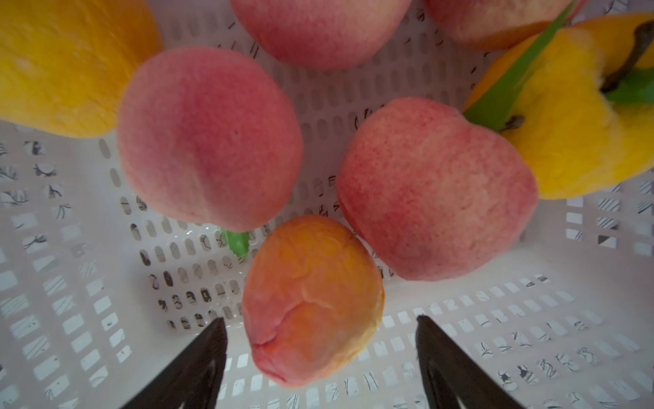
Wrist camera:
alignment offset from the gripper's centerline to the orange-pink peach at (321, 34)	left 0.001 m, then up 0.100 m
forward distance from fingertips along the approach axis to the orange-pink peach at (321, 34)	0.030 m
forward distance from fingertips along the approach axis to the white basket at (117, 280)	0.036 m
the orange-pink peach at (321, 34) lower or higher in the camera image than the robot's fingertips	higher
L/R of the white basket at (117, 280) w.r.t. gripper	left
